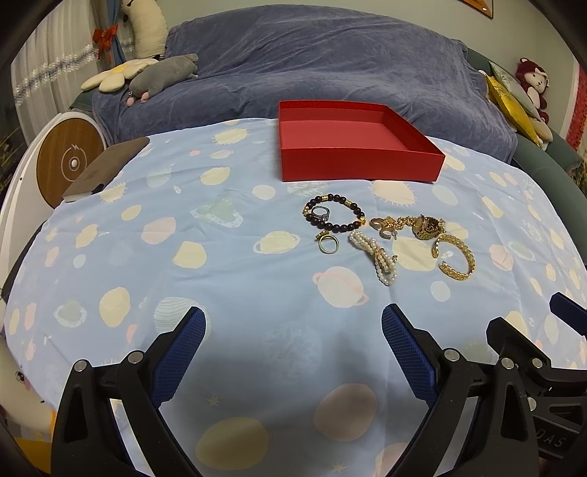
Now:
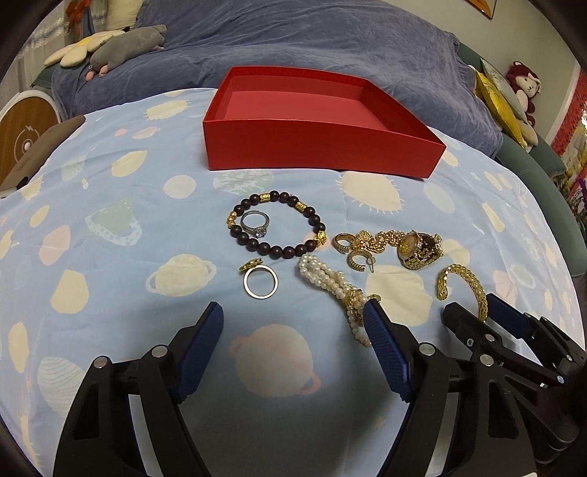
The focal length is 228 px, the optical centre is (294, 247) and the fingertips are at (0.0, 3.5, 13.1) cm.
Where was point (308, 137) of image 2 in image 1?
[349, 159]
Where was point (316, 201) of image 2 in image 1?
[357, 199]
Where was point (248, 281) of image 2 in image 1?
[322, 244]
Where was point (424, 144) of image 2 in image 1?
[431, 156]
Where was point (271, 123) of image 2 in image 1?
[325, 150]
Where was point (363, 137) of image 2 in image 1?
[384, 156]
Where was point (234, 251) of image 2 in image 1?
[310, 228]
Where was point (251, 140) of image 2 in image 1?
[312, 161]
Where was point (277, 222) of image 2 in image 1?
[334, 213]
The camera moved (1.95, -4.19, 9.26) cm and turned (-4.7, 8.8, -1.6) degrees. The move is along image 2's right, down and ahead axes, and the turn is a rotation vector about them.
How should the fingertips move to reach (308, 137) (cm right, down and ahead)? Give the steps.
In image 1: (349, 159)
Lens distortion: small
With the camera's turn undone = (349, 159) rotated by (4.7, -8.8, 1.6) degrees = (317, 140)
Shift in x = 317 − 308 = 9 px, too small to triangulate
Estimated depth ≈ 17.6 cm
Right of the camera ≈ 1.2 cm
Down from the camera ≈ -9.2 cm
From the fingertips = (right, down, depth) − fingertips = (1.2, -9.2, 17.6) − (0.0, 3.5, 13.1) = (1.2, -12.7, 4.5) cm
Would the fingertips close on that exact spot? no
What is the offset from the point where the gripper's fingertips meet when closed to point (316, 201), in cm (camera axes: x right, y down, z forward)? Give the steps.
In image 1: (357, 199)
Lens distortion: too large to triangulate
Estimated depth ≈ 18.2 cm
Right of the camera = (x − centre x) × depth ÷ focal length = (316 − 294) × 18.2 ÷ 228 = 1.8 cm
Down from the camera = (y − centre y) × depth ÷ focal length = (201 − 247) × 18.2 ÷ 228 = -3.7 cm
From the fingertips = (right, down, depth) − fingertips = (1.8, -3.7, 18.2) − (0.0, 3.5, 13.1) = (1.8, -7.2, 5.1) cm
Would the fingertips close on that exact spot? no
